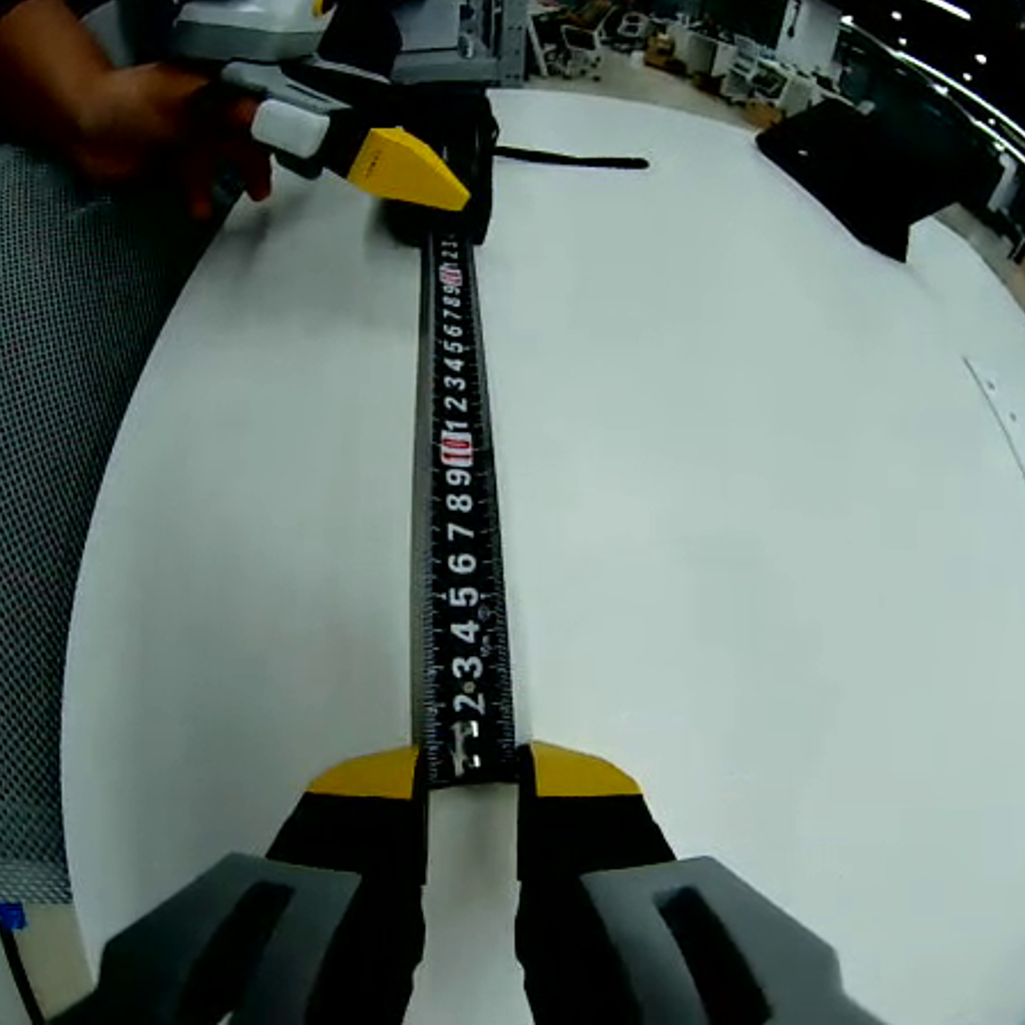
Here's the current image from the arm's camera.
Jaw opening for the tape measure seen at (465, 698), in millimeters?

Roughly 22 millimeters.

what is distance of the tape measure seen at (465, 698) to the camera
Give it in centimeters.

Maybe 11.2 centimeters.

